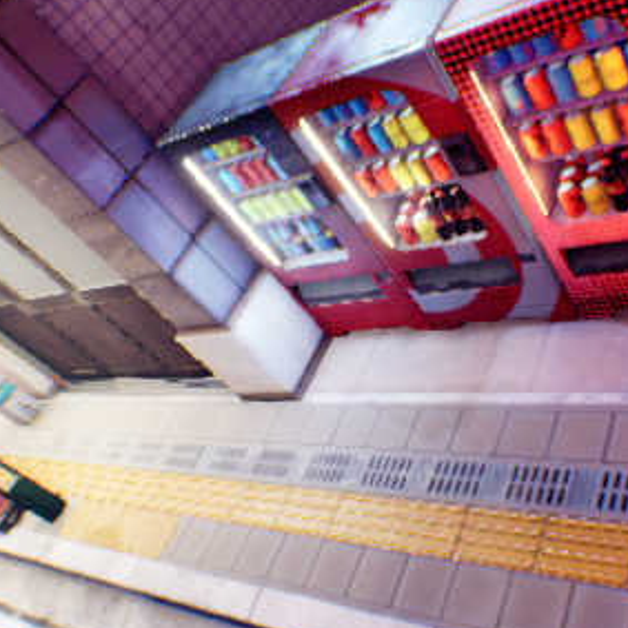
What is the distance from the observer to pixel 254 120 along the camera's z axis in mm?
4333

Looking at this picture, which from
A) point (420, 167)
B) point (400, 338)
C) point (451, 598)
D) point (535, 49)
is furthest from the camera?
point (400, 338)

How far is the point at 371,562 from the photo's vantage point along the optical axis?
166 inches

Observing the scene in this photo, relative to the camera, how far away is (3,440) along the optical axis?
8.61 m

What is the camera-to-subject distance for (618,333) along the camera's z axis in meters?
4.20

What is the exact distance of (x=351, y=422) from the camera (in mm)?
5165

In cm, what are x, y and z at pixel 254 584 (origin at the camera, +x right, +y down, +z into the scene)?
(-36, 178, 468)

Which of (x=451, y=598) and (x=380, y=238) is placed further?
(x=380, y=238)

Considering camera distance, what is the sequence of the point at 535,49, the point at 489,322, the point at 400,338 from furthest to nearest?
the point at 400,338 → the point at 489,322 → the point at 535,49

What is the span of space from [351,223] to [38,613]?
4.35 meters

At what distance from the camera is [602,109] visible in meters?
3.38

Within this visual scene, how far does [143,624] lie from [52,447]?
2.92 metres

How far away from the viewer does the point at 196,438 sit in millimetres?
6259

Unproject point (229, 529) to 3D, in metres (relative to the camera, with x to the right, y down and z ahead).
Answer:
(-0.57, 1.56, 5.20)

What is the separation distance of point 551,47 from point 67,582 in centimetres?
566

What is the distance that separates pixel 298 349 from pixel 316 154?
191cm

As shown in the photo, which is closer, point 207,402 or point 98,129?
point 98,129

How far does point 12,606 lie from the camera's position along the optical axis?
661 centimetres

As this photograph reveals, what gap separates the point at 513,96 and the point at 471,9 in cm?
47

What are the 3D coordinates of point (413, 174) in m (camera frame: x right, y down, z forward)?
(0.62, -0.83, 4.25)

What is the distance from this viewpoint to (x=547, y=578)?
345 centimetres

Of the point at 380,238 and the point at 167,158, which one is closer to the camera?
the point at 380,238

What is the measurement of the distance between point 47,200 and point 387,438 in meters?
2.74
